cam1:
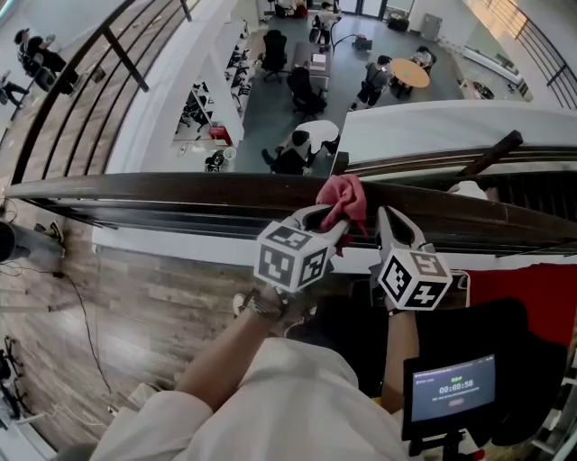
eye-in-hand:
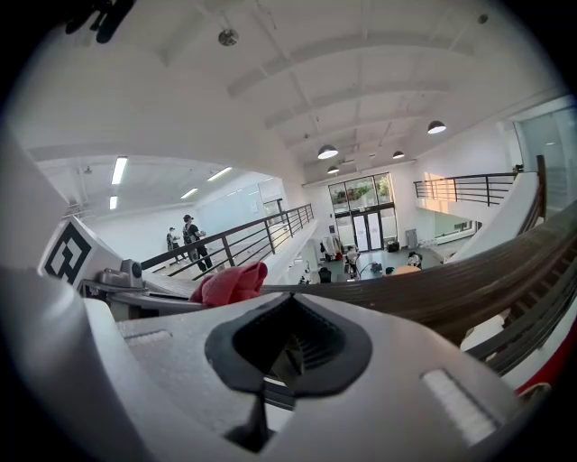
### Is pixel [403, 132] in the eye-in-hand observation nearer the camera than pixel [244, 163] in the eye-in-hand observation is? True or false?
False

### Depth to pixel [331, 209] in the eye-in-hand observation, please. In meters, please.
7.3

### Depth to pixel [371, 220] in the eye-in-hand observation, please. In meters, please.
7.1

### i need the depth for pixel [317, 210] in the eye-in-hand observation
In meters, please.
7.5

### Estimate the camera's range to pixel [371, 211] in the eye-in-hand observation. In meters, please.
6.9

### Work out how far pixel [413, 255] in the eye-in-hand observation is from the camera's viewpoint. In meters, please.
4.2

